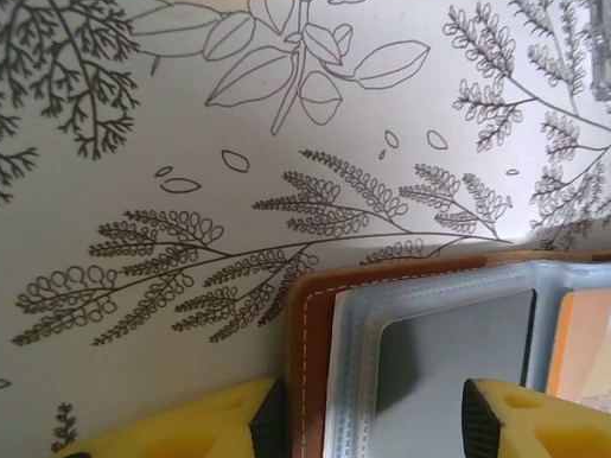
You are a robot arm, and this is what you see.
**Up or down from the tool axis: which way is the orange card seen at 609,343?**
Down

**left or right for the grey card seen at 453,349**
Right

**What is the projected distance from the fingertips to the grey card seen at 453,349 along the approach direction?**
1.6 centimetres

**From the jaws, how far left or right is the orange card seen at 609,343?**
7.3 centimetres to the right

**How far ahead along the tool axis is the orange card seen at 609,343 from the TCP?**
4.4 centimetres

